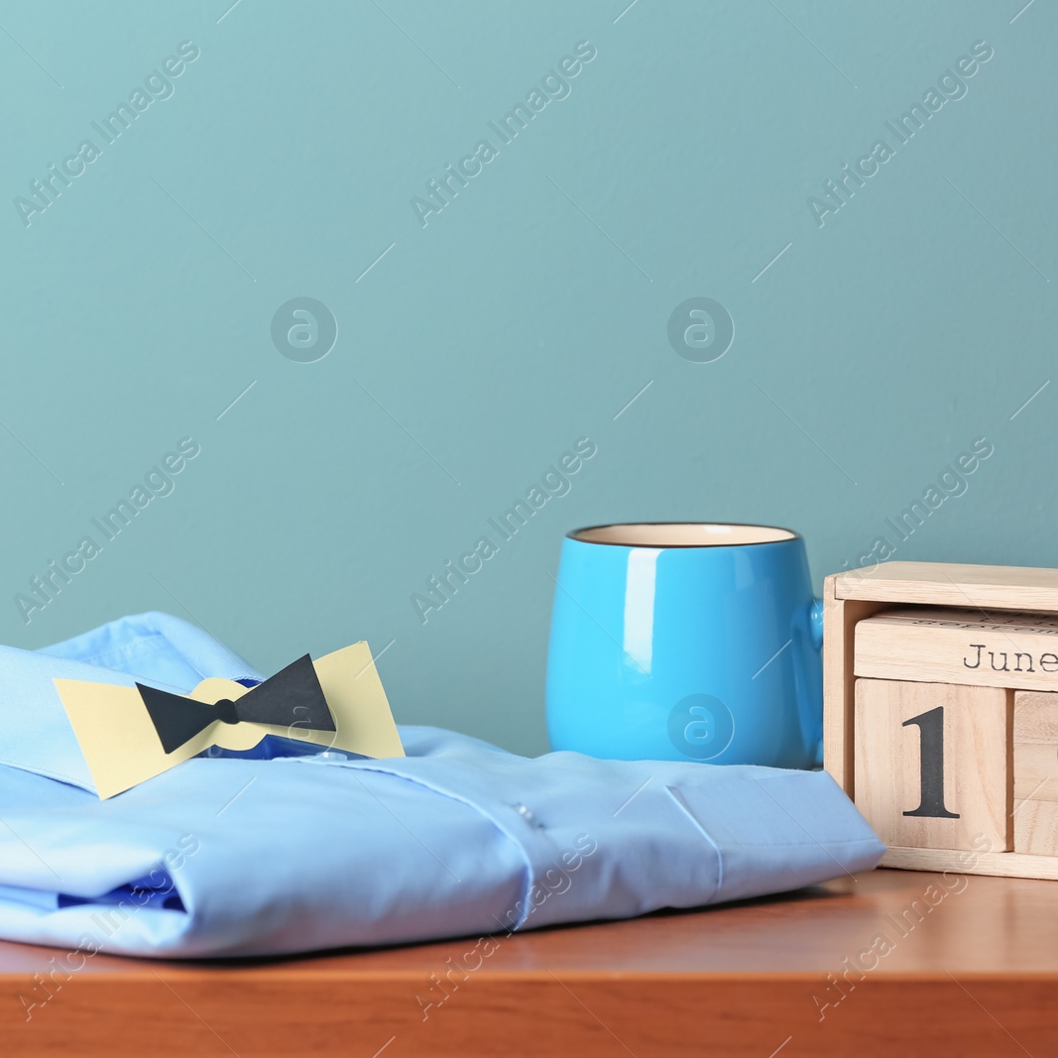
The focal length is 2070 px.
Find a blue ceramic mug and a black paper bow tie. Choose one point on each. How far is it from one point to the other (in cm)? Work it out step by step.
Blue ceramic mug: pixel (687, 646), depth ≈ 68.4 cm
Black paper bow tie: pixel (253, 706), depth ≈ 66.6 cm
Offset in the image plane ≈ 14.3 cm
Depth offset = 68.4 − 66.6 = 1.8 cm
Total distance = √(offset in the image plane² + depth offset²) = √(14.3² + 1.8²) = 14.4 cm
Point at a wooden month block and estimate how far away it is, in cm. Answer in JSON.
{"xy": [1017, 649], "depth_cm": 64.8}
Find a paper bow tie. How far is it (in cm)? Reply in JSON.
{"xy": [237, 724], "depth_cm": 66.4}
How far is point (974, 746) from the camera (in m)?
0.654
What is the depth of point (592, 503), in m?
0.803
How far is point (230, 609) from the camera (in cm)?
81.5
